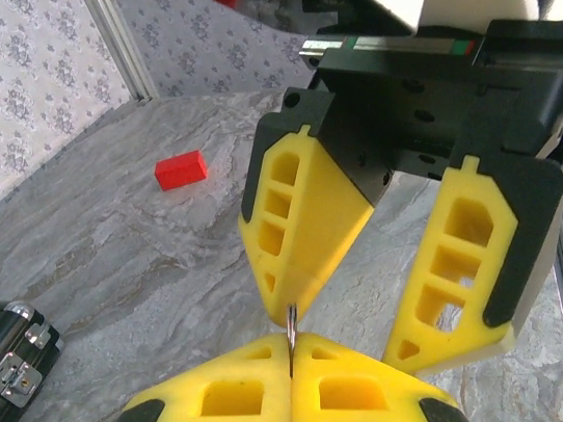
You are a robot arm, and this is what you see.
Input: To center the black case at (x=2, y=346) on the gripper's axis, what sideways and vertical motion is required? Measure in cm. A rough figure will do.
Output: To line the gripper up with the black case at (x=2, y=346) in its own frame, it should move 21 cm to the left and 16 cm down.
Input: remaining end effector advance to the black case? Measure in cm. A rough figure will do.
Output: The black case lies ahead of the gripper tips, along the gripper axis, by 16 cm.
